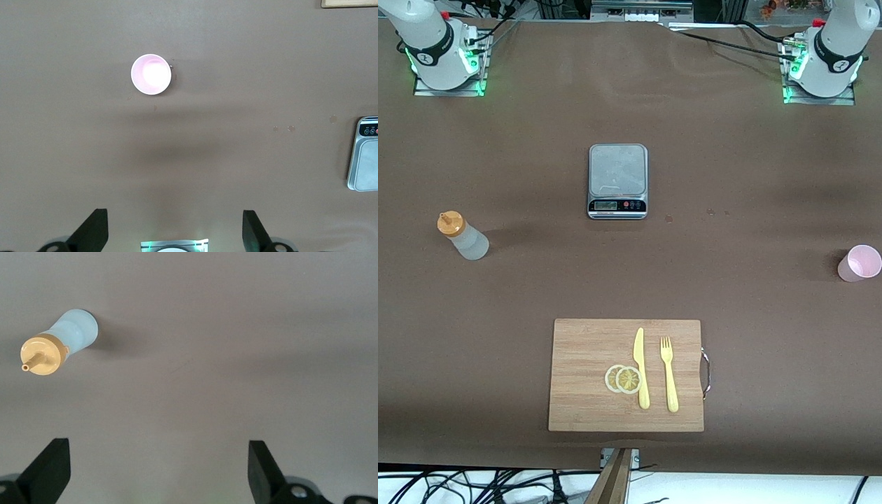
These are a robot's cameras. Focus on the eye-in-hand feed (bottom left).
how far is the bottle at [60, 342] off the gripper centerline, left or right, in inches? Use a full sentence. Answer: The lateral shift required before the jaws line up with the bottle at [60, 342] is 5.8 inches to the left.
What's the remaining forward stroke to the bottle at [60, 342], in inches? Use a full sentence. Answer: Depth-wise, along the approach, the bottle at [60, 342] lies in front of the fingers by 9.6 inches.
